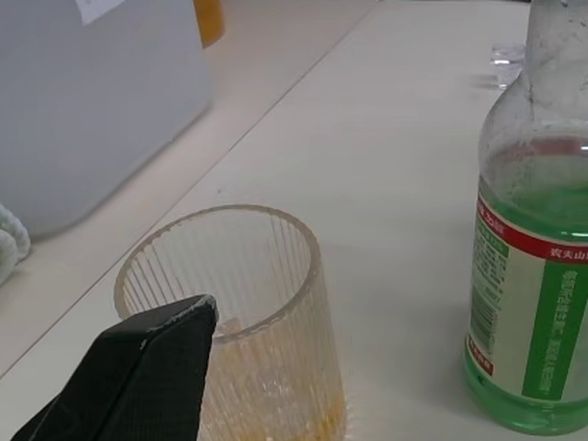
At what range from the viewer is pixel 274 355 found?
17.3 cm

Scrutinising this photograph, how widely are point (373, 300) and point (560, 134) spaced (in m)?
0.15

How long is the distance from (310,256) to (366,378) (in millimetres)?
92

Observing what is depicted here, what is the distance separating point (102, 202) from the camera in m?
0.40

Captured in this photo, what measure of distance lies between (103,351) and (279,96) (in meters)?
0.45

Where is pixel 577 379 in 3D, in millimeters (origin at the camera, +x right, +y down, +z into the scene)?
(102, 57, 190)

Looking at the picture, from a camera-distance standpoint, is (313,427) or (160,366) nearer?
(160,366)

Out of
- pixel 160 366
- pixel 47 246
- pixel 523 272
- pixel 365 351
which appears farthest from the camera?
pixel 47 246

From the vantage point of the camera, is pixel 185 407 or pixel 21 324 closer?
pixel 185 407

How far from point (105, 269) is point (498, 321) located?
241mm

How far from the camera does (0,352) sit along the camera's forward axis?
0.30 metres

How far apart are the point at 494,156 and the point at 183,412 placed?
0.421ft

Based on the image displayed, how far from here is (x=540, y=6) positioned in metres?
0.15

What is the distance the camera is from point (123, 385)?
0.221 ft

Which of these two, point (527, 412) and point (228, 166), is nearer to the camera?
point (527, 412)

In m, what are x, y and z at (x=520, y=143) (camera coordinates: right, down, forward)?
(0.068, -0.023, 0.165)

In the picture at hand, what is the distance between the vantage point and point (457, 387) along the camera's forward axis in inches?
9.26

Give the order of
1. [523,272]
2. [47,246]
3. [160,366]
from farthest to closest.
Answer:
1. [47,246]
2. [523,272]
3. [160,366]

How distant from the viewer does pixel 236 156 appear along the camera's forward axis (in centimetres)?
43.4

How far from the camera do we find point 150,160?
44.5 cm

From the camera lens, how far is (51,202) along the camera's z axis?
0.37 metres

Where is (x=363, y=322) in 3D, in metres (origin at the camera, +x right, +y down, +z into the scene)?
(0.035, 0.051, 0.275)

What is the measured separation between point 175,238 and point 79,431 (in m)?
0.15
